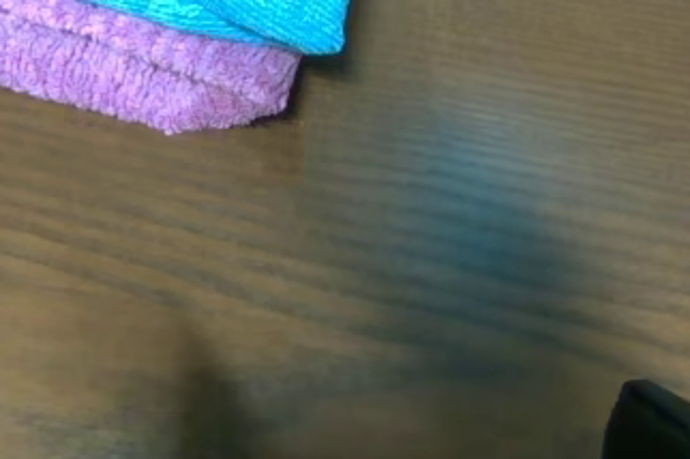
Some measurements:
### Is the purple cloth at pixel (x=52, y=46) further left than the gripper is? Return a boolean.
True

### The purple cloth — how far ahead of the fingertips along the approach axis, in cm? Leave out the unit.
14.0

